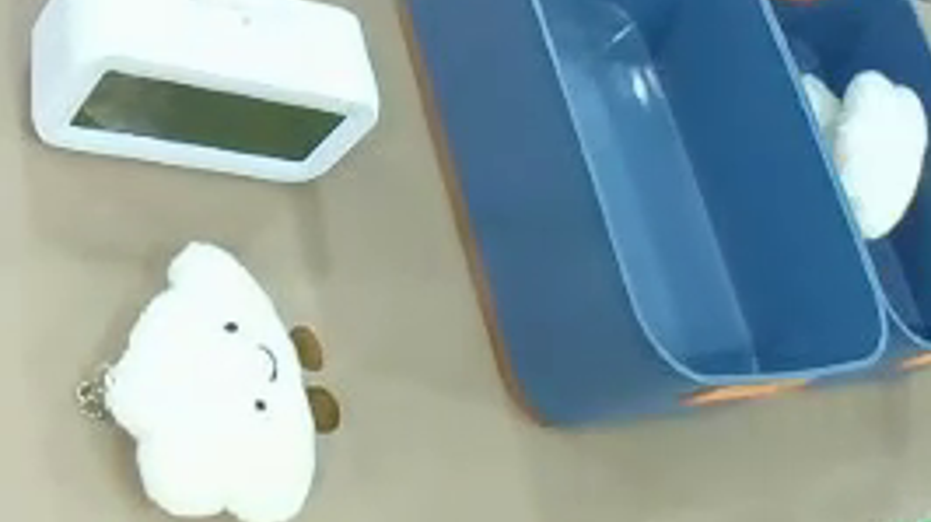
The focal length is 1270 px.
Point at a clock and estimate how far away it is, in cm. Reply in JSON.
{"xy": [201, 71], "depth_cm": 46.5}
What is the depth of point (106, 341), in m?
0.467
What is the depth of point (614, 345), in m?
0.537
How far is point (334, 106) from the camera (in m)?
0.510
